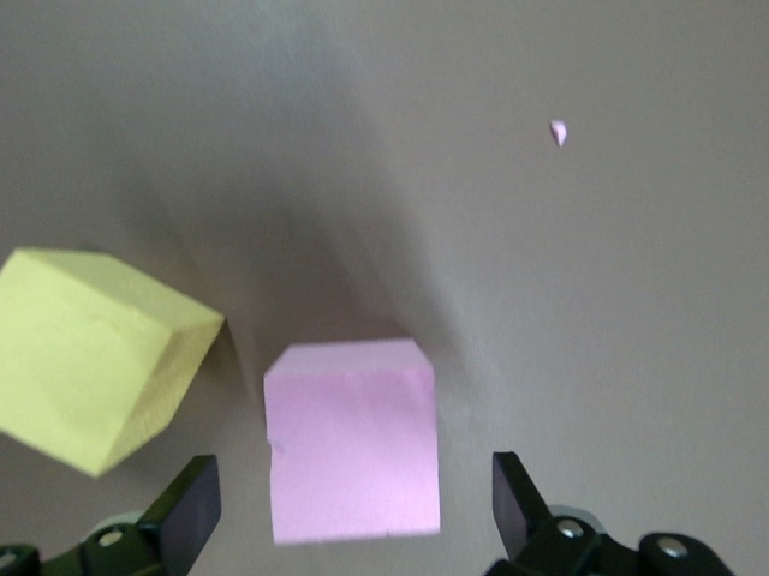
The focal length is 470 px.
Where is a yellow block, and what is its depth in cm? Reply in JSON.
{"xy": [97, 353], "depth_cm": 16.2}
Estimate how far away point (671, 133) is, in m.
0.225
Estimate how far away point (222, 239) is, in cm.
21.7
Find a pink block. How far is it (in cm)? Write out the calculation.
Position in the image: (351, 456)
Endpoints: (270, 446), (436, 436)
Span in pixels = sqrt((436 - 270)**2 + (446 - 436)**2) = 166 px
True span ~ 5.9 cm
Depth = focal length * true span / span in pixels = 470 * 5.9 / 166 = 16.7 cm
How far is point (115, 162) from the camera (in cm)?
21.3
